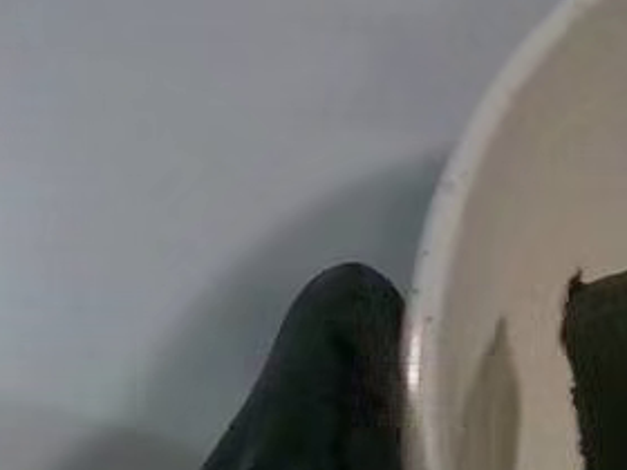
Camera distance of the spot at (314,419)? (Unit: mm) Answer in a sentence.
The distance from the camera to the spot at (314,419) is 69 mm.
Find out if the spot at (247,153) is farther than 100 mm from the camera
Yes.
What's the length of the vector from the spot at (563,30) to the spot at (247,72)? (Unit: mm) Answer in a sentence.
The real-world distance between the spot at (563,30) and the spot at (247,72) is approximately 69 mm.
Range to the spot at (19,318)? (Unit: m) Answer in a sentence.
Along the camera's viewing axis, the spot at (19,318) is 0.130 m out.
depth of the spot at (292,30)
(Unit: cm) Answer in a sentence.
Relative to the camera, the spot at (292,30) sits at a depth of 15.6 cm.
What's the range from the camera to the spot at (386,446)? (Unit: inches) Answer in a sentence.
The depth of the spot at (386,446) is 2.8 in.
